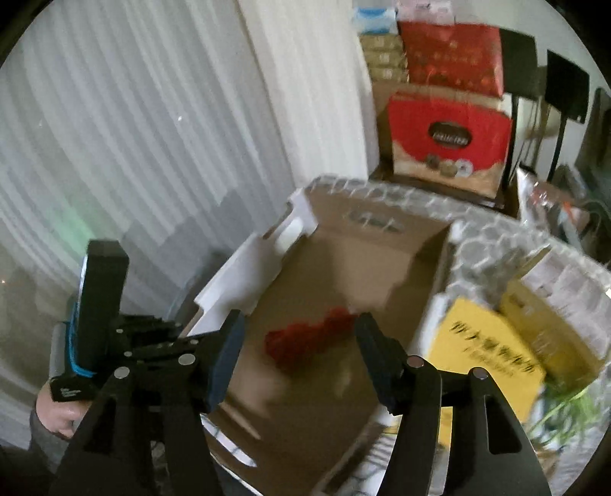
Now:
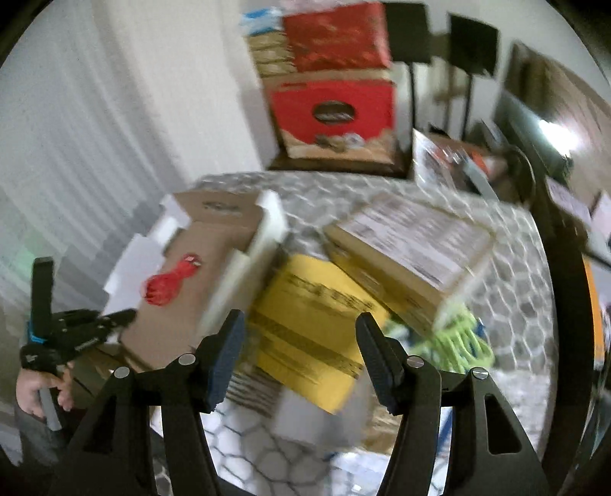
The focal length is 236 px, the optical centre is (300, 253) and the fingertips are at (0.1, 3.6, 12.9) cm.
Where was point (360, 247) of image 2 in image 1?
[543, 308]
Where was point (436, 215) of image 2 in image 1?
[590, 285]
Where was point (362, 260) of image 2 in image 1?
[544, 322]
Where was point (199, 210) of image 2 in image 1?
[335, 216]
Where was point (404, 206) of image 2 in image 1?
[565, 268]
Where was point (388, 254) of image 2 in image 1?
[568, 321]
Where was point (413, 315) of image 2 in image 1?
[571, 380]
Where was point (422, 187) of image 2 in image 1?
[543, 237]
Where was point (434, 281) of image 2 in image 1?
[596, 352]
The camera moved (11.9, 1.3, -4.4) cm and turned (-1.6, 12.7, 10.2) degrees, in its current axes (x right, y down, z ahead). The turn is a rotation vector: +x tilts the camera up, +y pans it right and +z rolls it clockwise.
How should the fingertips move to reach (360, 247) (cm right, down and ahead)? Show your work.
Match in image 1: (543, 308)
Lens distortion: too large to triangulate
Depth ~ 18.7 cm
Right of the camera = (x - centre x) * depth / focal length = (360 - 300) * 18.7 / 236 = 4.8 cm
Down from the camera = (y - centre y) * depth / focal length = (247 - 253) * 18.7 / 236 = -0.5 cm
From the fingertips = (right, down, depth) - fingertips = (4.8, -0.5, 18.7) - (0.1, 3.6, 12.9) = (4.7, -4.1, 5.8) cm
Would the fingertips close on that exact spot? no
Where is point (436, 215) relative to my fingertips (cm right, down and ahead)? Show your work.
Match in image 1: (590, 285)
Lens distortion: too large to triangulate
Depth ~ 18.2 cm
Right of the camera ~ 12.1 cm
Down from the camera ~ -3.3 cm
From the fingertips = (right, down, depth) - fingertips = (12.1, -3.3, 18.2) - (0.1, 3.6, 12.9) = (12.0, -6.9, 5.3) cm
Would the fingertips close on that exact spot? no
